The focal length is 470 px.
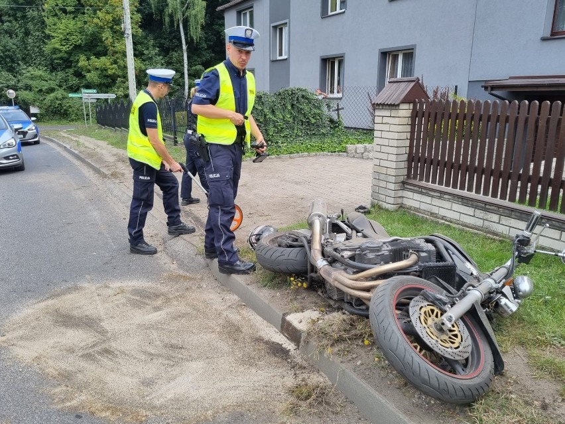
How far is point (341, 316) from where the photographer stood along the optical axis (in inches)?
131

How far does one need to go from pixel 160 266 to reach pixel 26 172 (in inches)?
339

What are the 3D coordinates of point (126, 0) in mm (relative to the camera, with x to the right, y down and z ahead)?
(-5139, -6940, 15570)

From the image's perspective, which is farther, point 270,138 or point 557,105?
point 270,138

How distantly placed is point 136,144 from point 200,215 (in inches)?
72.6

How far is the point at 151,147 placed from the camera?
5.30 m

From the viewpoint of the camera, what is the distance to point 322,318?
340 cm

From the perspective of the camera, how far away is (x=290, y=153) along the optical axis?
12.8m

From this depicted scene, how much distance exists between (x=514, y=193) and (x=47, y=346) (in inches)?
179

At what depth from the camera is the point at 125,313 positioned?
157 inches

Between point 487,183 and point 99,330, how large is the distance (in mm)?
4163

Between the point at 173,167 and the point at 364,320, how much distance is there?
3073 millimetres

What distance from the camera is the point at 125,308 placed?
160 inches

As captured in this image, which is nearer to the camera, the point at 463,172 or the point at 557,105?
the point at 557,105

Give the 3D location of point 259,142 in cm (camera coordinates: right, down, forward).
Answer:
(-24, -72, 487)

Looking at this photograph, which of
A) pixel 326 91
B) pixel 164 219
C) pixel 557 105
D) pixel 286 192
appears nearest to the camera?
pixel 557 105

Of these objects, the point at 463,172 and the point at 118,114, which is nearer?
the point at 463,172

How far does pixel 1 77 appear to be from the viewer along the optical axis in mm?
35125

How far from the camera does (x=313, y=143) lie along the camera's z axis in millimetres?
13812

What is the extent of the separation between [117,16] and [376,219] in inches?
1428

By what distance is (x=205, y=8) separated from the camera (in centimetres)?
4047

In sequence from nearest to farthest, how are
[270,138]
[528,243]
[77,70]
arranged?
[528,243] → [270,138] → [77,70]

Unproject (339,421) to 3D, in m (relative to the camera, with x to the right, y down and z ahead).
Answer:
(0.32, 1.17, 2.64)
